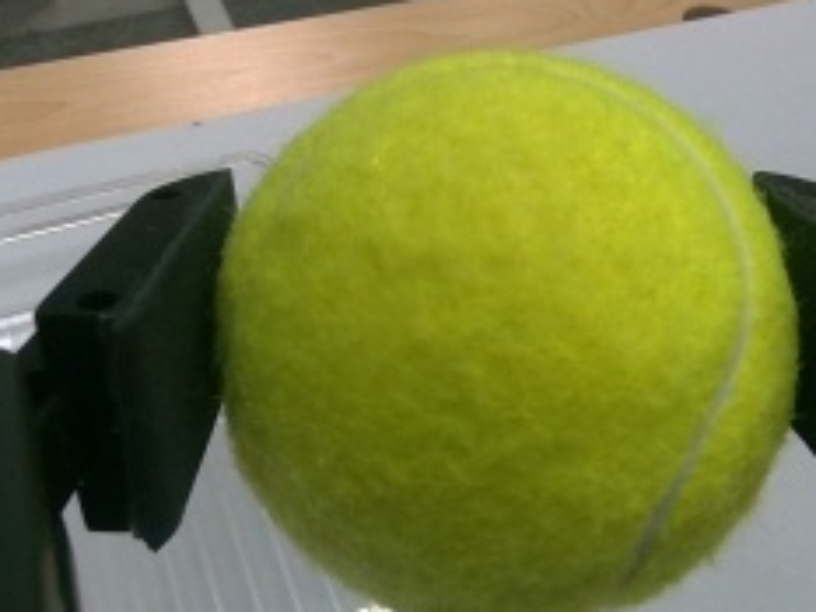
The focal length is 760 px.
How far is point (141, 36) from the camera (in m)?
1.553
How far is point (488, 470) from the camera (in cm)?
7.8
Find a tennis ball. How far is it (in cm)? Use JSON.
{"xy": [509, 316], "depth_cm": 7.7}
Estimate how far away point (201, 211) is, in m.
0.096
